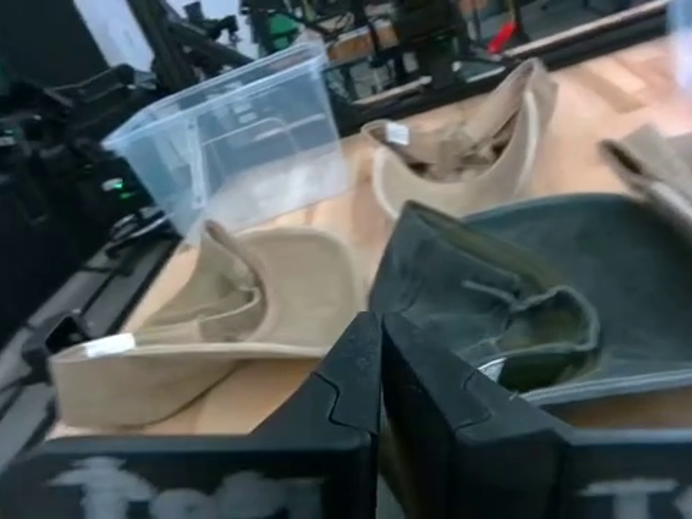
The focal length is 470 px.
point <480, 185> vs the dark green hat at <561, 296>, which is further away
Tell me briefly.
Point <480, 185> is the more distant one.
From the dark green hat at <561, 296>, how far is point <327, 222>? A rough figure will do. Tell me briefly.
Estimated: 0.27 m.
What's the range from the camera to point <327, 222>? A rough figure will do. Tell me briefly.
I'd estimate 0.50 m.
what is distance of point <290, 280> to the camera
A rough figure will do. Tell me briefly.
I'd say 0.39 m.
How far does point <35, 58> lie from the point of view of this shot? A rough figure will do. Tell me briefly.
It's about 2.50 m away.
